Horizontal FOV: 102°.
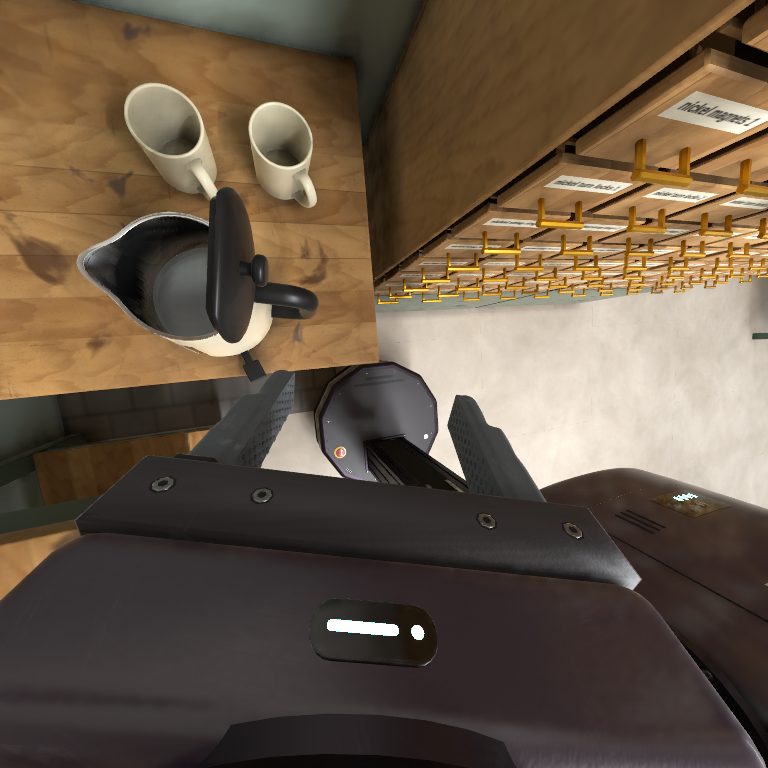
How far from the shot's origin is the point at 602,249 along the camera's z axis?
589 millimetres

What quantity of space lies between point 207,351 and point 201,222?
158 millimetres

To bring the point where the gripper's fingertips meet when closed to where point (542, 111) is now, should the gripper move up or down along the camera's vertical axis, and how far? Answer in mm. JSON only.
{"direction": "up", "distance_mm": 249}

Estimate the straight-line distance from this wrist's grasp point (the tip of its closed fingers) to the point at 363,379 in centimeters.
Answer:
104.6

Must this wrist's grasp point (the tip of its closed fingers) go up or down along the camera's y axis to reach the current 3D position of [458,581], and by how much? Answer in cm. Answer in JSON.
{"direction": "down", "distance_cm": 2.7}

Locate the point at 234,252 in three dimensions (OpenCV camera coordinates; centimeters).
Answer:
(-11.0, -9.7, 22.6)

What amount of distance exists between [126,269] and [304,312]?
7.23 inches

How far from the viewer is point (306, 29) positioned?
1.483 ft

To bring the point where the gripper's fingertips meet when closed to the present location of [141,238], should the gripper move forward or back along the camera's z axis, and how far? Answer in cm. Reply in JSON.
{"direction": "forward", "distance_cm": 14.6}

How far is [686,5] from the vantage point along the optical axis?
176mm

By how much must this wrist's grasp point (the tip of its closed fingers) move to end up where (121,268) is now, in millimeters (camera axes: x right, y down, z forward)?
(-259, -124, 145)

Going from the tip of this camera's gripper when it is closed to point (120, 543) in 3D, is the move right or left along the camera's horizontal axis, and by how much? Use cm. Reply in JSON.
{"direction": "left", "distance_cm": 4.0}

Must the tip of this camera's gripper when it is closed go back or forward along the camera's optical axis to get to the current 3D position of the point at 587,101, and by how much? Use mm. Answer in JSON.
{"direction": "forward", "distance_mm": 70}

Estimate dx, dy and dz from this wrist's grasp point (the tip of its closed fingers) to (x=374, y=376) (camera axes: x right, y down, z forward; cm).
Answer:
(-3.3, -3.8, 105.6)

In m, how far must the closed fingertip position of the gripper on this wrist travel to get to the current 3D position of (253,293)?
0.194

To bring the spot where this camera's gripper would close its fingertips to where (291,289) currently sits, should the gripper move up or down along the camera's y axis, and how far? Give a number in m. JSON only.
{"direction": "up", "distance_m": 0.110}

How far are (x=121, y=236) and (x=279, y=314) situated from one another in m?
0.203

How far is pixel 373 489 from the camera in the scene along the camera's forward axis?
73 mm

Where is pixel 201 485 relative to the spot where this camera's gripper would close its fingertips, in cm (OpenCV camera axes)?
(-3.4, 1.4, -9.7)

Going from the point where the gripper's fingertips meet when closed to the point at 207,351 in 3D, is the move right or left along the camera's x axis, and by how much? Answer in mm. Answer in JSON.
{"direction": "left", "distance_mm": 221}
